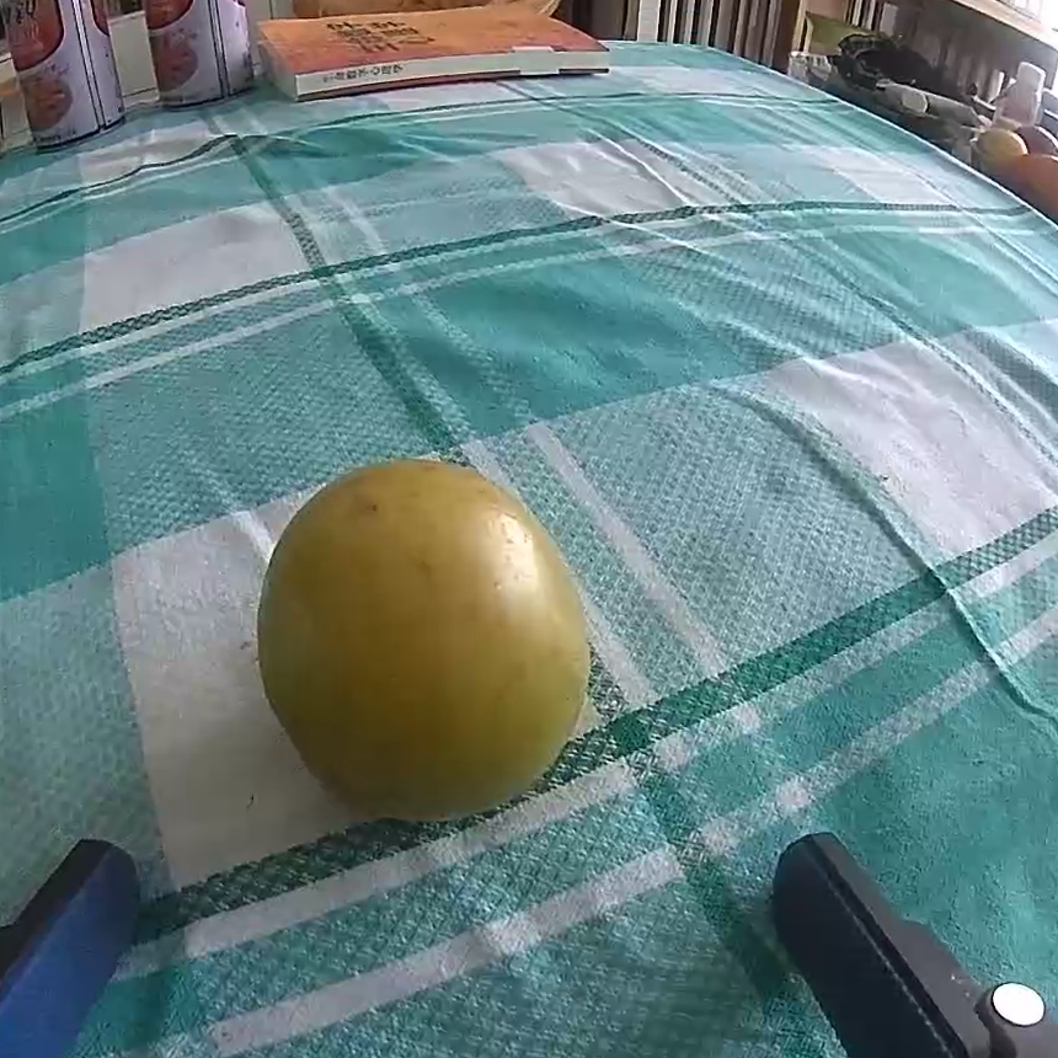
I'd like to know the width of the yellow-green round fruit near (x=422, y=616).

Close to 43 mm.

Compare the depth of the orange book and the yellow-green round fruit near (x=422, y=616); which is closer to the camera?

The yellow-green round fruit, I think.

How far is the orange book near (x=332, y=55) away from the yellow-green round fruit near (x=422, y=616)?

Roughly 428 mm.

